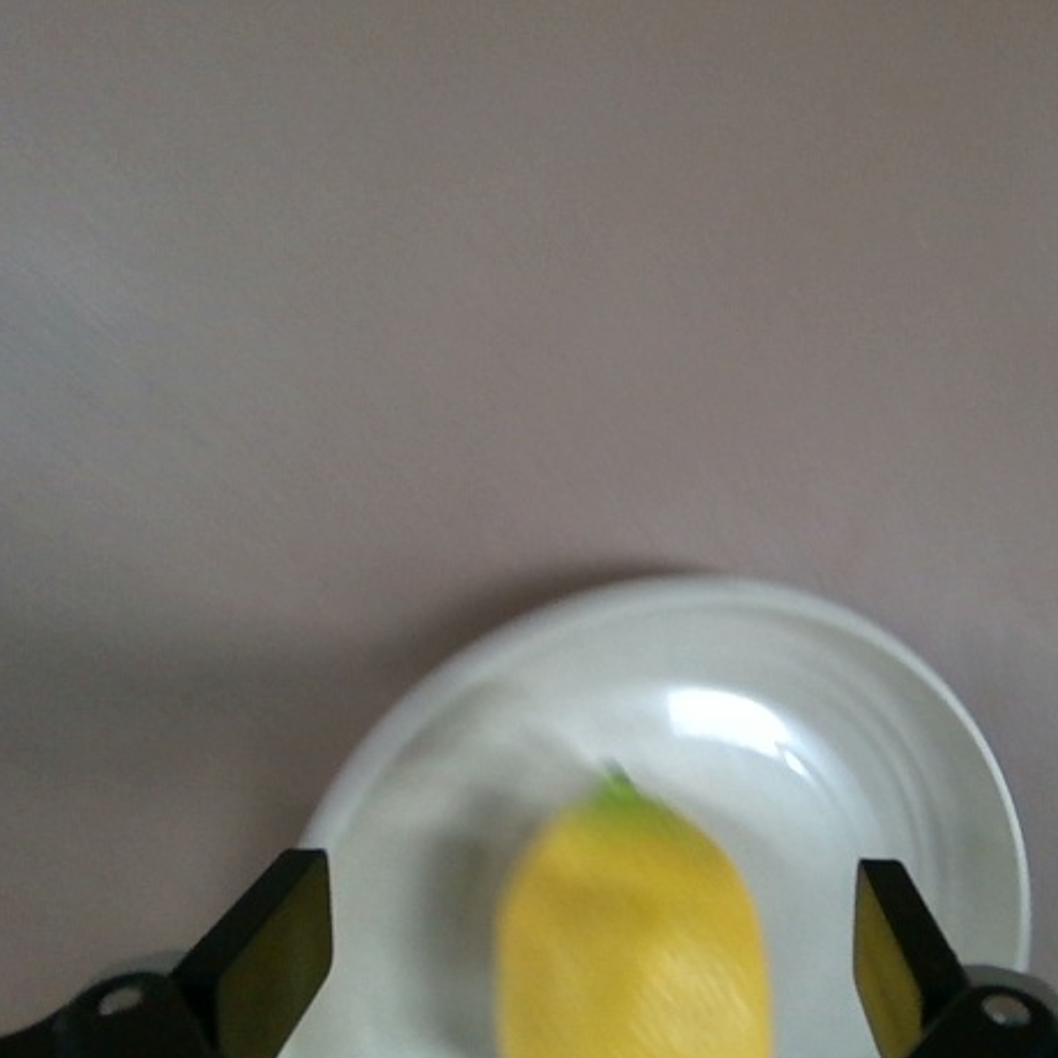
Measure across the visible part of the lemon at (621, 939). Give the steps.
Actual size ≈ 6.0 cm
Endpoints: (496, 939), (761, 939)
Size in pixels = 761 - 496 = 265 px
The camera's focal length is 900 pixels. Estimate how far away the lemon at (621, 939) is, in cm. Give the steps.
Depth = focal length × actual size / size in pixels = 900 × 6.0 / 265 = 20.4 cm
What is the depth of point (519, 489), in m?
0.23
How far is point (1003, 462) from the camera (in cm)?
27.3
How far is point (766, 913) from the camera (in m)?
0.25
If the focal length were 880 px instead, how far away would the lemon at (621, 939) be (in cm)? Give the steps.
Depth = focal length × actual size / size in pixels = 880 × 6.0 / 265 = 19.9 cm
